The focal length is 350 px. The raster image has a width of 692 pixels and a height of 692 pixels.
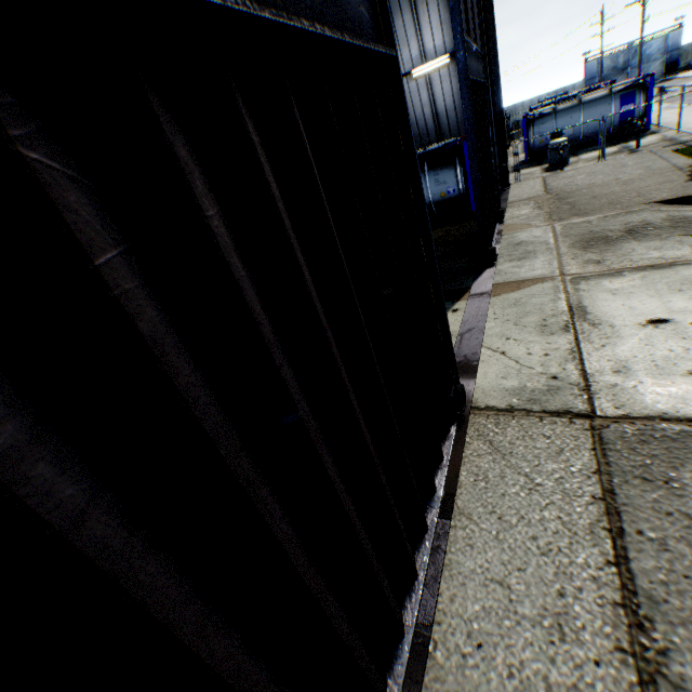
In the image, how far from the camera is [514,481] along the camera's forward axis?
3.96 metres

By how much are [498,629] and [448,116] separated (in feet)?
63.0

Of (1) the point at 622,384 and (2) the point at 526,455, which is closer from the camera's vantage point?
(2) the point at 526,455

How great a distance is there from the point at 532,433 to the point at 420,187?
334 centimetres

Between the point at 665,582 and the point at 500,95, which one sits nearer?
the point at 665,582

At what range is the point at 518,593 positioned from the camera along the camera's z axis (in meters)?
3.06

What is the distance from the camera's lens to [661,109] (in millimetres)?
27250

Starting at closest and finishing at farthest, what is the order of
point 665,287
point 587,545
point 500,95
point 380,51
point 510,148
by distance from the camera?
point 380,51, point 587,545, point 665,287, point 500,95, point 510,148

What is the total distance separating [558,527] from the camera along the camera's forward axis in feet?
11.2

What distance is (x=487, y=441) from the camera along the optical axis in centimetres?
455

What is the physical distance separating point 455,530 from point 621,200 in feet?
40.1

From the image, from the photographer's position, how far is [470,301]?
801cm

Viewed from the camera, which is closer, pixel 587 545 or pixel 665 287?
pixel 587 545

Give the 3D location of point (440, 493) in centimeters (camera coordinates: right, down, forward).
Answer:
(109, 171, 400)

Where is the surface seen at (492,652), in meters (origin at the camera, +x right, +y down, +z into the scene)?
(1.18, 2.46, 2.78)

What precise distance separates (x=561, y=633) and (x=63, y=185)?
412 centimetres

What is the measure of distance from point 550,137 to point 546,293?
67.4ft

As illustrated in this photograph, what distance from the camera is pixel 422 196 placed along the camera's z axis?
3.92 m

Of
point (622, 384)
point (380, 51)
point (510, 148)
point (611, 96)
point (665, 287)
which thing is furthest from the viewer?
point (510, 148)

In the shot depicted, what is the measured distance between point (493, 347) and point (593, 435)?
2382 mm

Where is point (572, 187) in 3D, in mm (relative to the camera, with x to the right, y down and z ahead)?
(9068, -6341, 13852)

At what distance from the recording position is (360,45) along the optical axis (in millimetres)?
2615

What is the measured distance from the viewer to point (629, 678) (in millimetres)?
2443
